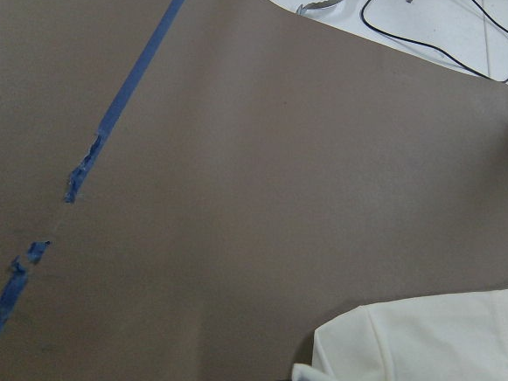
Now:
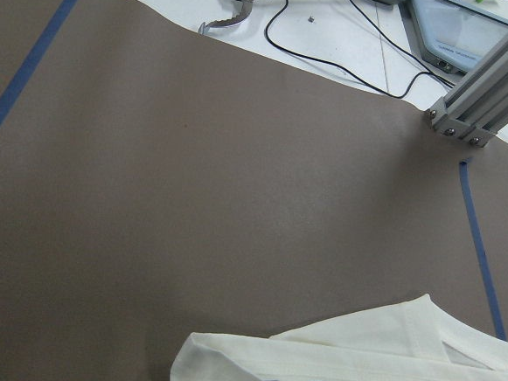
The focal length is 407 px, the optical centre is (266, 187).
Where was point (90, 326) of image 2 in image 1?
[199, 274]
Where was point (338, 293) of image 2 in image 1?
[426, 272]
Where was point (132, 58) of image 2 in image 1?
[239, 39]
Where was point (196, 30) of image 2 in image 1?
[294, 11]
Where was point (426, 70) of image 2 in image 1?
out of view
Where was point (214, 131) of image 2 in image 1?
[311, 109]
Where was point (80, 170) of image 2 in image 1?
[193, 139]
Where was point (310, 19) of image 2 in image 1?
[409, 0]
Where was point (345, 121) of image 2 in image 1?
[443, 104]
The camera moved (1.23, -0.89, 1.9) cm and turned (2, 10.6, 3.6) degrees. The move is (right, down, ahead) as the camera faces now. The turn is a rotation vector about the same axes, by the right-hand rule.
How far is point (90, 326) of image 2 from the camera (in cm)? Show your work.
Match in image 1: (199, 274)
Lens distortion: small
Corrected for the turn = (199, 274) rotated by (-2, -10.6, -3.6) degrees = (124, 300)
Parallax in x = 124 − 90 = 34 px
Pixels from centre = 124 − 266 = -142 px
Depth = (focal length × move right − pixels from centre × move ahead) / parallax = (407 × 1.23 − (-142) × 1.9) / 34 = (500.61 − (-269.8)) / 34 = 770.41 / 34 = 22.7 cm
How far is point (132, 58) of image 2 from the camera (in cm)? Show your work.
Match in image 1: (239, 39)
Lens distortion: small
Corrected for the turn = (239, 39) rotated by (-2, -10.6, -3.6) degrees = (153, 55)
Parallax in x = 153 − 132 = 21 px
Pixels from centre = 153 − 266 = -113 px
Depth = (focal length × move right − pixels from centre × move ahead) / parallax = (407 × 1.23 − (-113) × 1.9) / 21 = (500.61 − (-214.7)) / 21 = 715.31 / 21 = 34.1 cm
